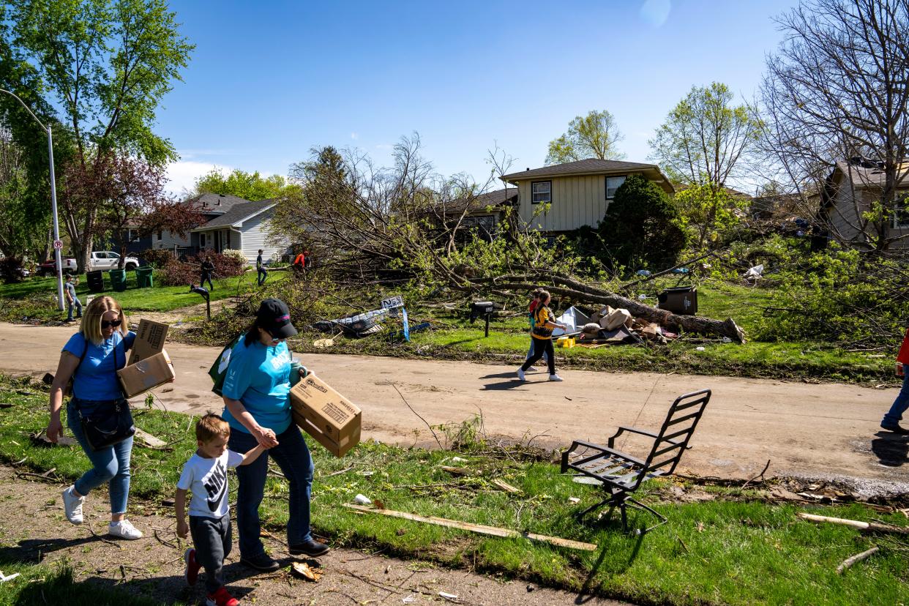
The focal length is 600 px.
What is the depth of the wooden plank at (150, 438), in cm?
708.2
